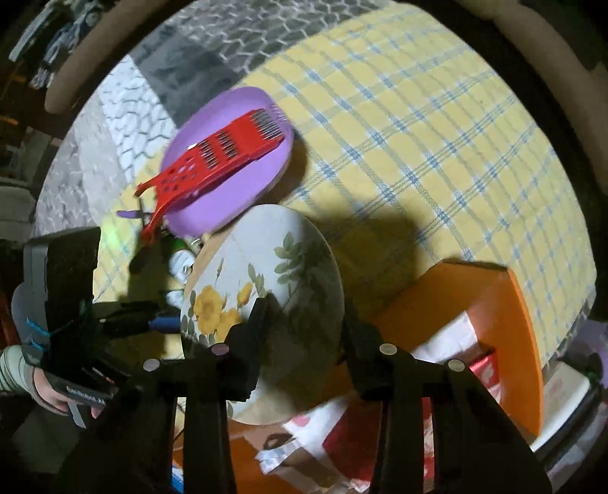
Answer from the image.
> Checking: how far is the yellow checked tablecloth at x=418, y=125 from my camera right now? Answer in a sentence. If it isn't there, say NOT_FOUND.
Relative to the camera, the yellow checked tablecloth at x=418, y=125 sits at a depth of 6.5 in.
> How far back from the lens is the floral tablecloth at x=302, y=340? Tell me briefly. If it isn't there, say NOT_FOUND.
NOT_FOUND
